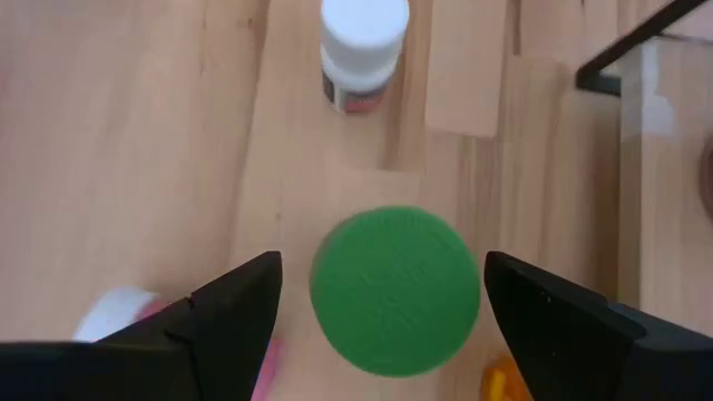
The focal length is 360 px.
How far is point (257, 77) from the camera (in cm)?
19.5
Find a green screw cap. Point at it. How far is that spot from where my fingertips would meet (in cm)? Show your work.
Where the fingertips would meet: at (389, 264), depth ≈ 10.9 cm
Green screw cap: at (394, 289), depth ≈ 9.1 cm
Forward = object depth - fingertip depth = 9.1 - 10.9 = -1.8 cm
Right of the fingertips ≈ 0.0 cm
Down from the fingertips ≈ 0.3 cm
Distance = √(forward² + right² + down²) = √((-1.8)² + 0.0² + 0.3²) = 1.8 cm
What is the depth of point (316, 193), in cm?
18.9
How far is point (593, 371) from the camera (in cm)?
6.6
